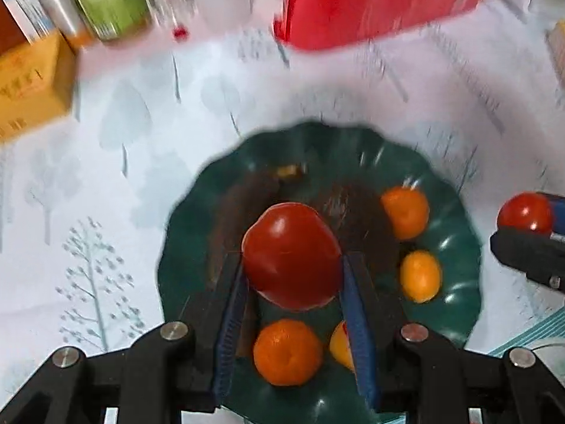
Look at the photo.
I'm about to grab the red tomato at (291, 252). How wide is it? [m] 0.031 m
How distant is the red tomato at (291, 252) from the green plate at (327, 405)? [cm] 17.5 cm
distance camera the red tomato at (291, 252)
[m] 0.106 m
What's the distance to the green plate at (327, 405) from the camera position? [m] 0.213 m
